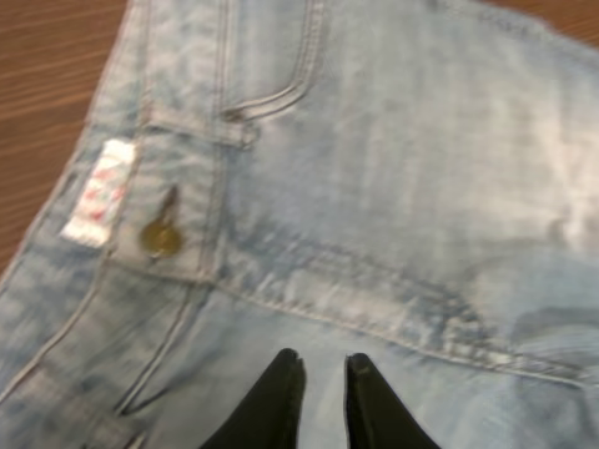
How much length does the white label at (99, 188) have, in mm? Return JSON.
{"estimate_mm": 54}
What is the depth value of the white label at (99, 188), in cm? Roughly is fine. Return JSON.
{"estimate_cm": 19}
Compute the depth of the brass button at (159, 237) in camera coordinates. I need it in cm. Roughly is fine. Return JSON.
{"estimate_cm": 19}
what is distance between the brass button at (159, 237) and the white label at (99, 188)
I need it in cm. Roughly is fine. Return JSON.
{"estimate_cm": 4}
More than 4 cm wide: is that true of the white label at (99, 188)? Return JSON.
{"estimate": false}
